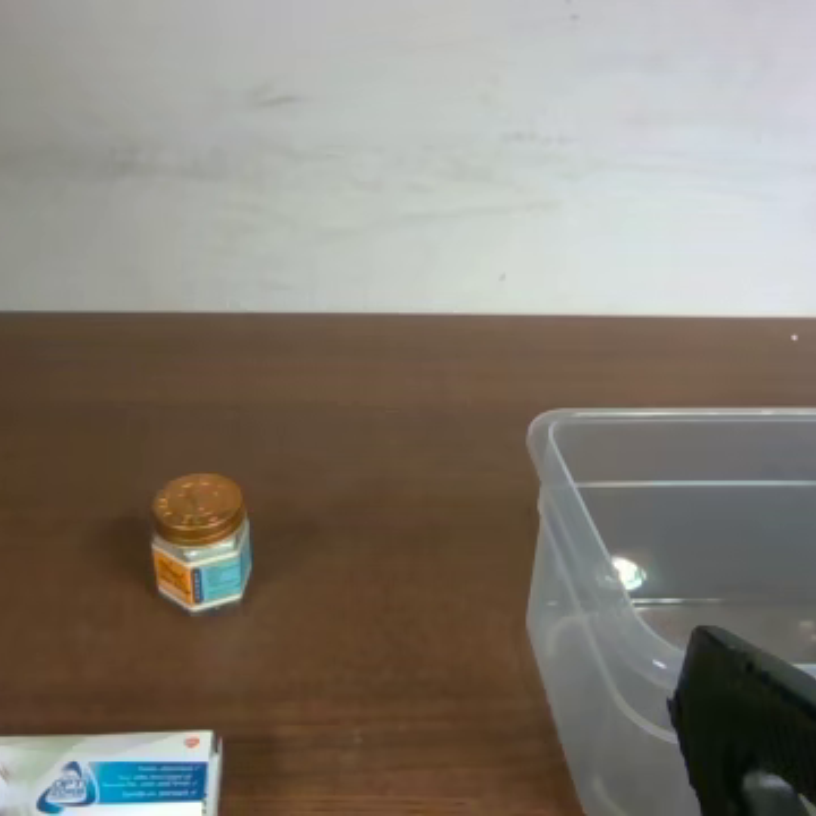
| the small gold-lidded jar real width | 0.043 m |
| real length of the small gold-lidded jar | 0.061 m |
